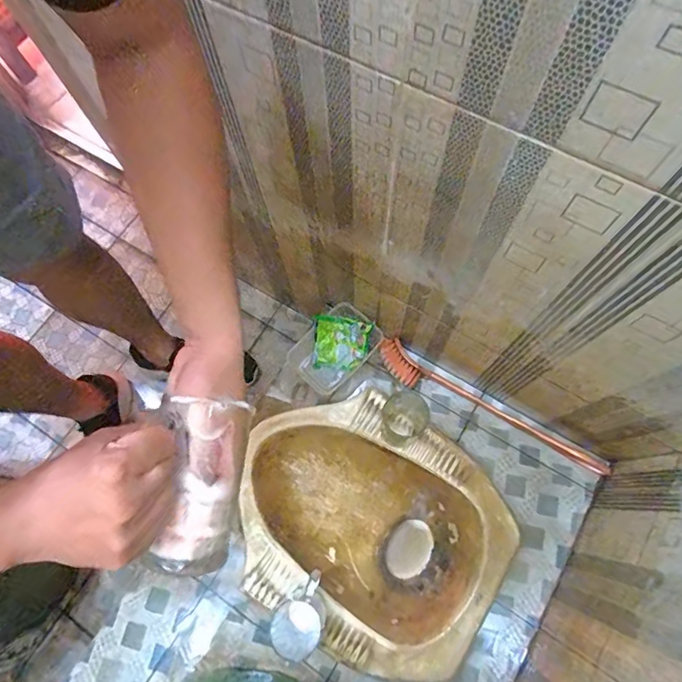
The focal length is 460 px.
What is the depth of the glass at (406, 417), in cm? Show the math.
Endpoints: (403, 389), (402, 445)
Physical size ≈ 9.8 cm
Size in pixels = √((403 − 402)² + (445 − 389)²) = 56 px
Distance from the camera = focal length × physical size ÷ size in pixels = 460 × 9.8 ÷ 56 = 80.5 cm
